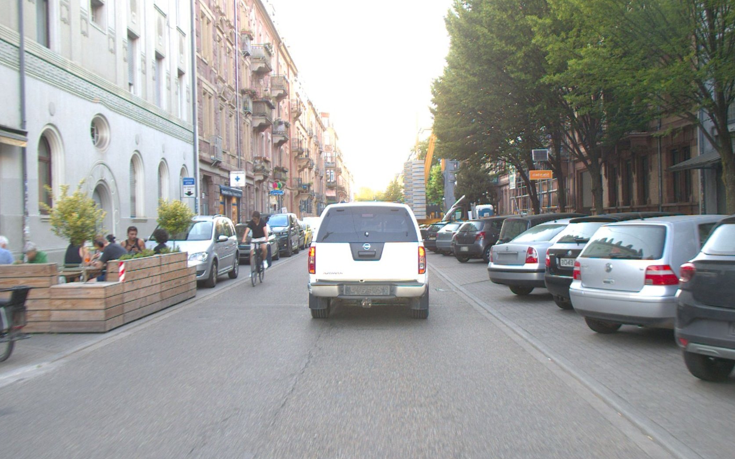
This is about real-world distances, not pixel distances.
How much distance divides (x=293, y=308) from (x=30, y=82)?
28.4ft

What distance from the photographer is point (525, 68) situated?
27.0 meters

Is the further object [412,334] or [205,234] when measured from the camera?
[205,234]

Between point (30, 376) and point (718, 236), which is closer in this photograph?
point (718, 236)

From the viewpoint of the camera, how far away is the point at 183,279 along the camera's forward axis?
1343cm

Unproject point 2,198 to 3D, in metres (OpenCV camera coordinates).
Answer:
(-7.61, -0.61, 14.90)

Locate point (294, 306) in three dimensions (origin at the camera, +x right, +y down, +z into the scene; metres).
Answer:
(-1.29, 1.31, 12.69)

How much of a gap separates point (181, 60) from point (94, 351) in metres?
22.6

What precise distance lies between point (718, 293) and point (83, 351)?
674cm

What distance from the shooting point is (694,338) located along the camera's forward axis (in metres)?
5.91

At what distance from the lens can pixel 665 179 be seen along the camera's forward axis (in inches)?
1161

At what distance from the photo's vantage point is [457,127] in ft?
110

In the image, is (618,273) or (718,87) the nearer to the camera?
(618,273)

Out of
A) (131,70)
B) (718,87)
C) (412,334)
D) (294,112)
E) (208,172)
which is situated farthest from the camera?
(294,112)

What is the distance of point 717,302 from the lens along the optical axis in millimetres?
5935

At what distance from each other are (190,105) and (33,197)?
1483cm

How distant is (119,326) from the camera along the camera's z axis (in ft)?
33.2

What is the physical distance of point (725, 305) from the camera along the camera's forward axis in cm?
578

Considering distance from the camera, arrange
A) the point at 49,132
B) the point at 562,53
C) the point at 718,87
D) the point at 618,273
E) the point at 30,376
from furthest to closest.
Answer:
the point at 562,53 → the point at 49,132 → the point at 718,87 → the point at 618,273 → the point at 30,376

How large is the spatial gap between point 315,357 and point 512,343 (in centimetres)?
249

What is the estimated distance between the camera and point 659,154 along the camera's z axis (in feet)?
97.8

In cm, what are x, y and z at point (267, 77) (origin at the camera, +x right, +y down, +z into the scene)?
(-747, -1083, 5300)

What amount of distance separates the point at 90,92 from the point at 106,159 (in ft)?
6.51
